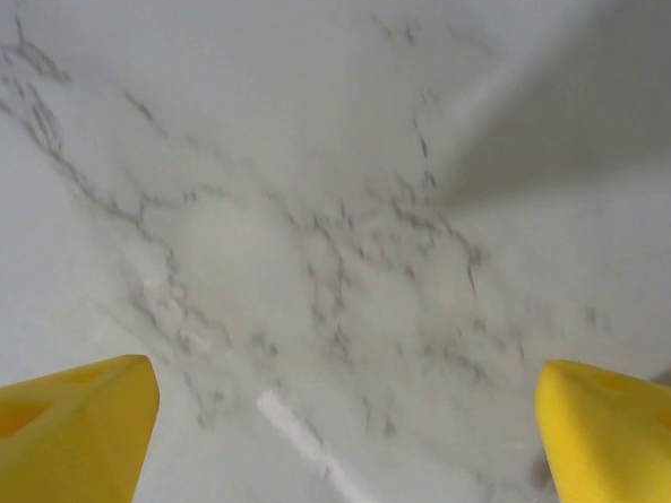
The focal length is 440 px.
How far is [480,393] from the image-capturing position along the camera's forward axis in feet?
0.408

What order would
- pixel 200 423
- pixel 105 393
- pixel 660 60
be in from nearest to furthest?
pixel 105 393
pixel 660 60
pixel 200 423

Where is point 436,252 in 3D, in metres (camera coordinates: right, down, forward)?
(0.026, 0.000, 0.115)

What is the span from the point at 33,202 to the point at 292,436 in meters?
0.095

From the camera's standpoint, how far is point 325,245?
0.115 metres

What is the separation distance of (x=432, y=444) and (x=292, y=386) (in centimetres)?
4.5

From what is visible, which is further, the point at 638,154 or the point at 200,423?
the point at 200,423

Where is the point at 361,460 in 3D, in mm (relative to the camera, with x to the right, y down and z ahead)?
(8, 62, 131)

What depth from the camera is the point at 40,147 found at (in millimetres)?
111

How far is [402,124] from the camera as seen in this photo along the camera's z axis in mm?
107

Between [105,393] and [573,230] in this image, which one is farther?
[573,230]

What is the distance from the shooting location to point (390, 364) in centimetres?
12.3

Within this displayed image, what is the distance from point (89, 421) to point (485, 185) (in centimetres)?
9.7

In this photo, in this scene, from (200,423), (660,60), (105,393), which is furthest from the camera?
(200,423)

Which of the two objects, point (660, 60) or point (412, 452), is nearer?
point (660, 60)

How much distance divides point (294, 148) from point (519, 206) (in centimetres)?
5.9

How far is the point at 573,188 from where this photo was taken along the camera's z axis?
0.359ft

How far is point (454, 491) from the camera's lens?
133mm

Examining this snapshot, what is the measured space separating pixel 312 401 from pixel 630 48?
0.396 ft

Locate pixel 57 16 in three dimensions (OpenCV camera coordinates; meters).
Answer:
(-0.066, -0.056, 0.103)

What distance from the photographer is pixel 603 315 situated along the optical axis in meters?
0.118

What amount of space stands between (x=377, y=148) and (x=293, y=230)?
29 millimetres

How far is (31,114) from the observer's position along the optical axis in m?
0.109
